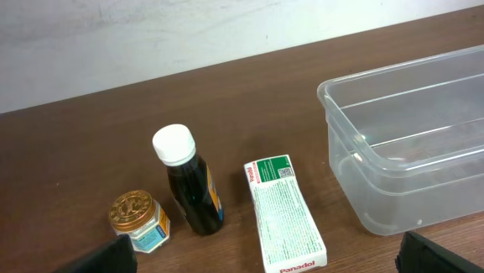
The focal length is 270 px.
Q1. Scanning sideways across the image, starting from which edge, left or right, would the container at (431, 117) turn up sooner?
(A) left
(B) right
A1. (B)

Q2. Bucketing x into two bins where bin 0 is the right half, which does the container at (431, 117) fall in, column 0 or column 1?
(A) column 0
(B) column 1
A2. (A)

